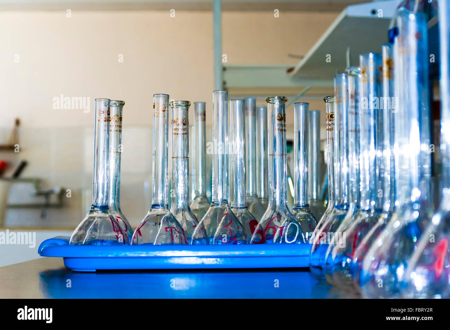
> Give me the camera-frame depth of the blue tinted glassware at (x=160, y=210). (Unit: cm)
approx. 79.7cm
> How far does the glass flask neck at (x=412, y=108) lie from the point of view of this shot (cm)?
approx. 58.6cm
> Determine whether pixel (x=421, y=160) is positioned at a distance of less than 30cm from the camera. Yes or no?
no
